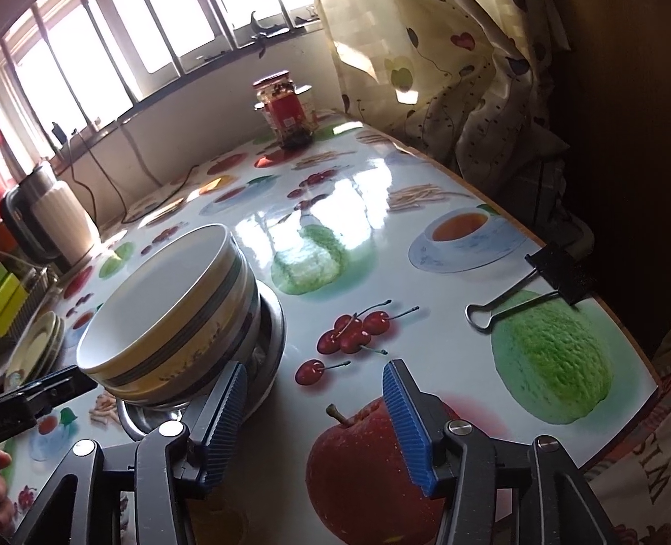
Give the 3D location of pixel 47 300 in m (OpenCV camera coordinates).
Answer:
(-0.602, 0.051, 0.445)

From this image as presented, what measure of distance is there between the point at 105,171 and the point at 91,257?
0.285 metres

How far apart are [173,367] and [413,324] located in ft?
0.446

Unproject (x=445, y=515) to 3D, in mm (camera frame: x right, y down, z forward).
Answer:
(25, 52, 50)

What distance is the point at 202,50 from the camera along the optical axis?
0.581 metres

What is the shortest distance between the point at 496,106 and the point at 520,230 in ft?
1.227

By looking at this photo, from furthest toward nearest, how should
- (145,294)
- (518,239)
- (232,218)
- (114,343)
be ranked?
1. (232,218)
2. (518,239)
3. (145,294)
4. (114,343)

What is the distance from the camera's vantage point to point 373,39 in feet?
1.527

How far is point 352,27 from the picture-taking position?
472 mm

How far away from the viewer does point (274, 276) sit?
0.261 metres

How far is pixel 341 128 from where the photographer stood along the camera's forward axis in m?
0.512

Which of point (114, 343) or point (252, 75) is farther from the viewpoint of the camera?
point (252, 75)

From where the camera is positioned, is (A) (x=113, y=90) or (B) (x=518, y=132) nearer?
(B) (x=518, y=132)

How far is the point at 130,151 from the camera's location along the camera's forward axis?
24.45 inches

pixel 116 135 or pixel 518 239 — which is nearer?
pixel 518 239

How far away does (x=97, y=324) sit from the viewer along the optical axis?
14.7 centimetres

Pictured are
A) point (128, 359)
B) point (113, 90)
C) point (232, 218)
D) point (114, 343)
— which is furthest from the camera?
point (113, 90)

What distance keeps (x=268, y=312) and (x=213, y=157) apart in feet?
2.167

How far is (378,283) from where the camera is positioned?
0.220 meters

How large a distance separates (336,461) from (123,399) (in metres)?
0.110

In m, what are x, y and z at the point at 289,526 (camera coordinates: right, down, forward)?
(-0.020, 0.123, 0.114)

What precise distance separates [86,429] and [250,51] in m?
0.760

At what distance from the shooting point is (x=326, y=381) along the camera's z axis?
6.85 inches
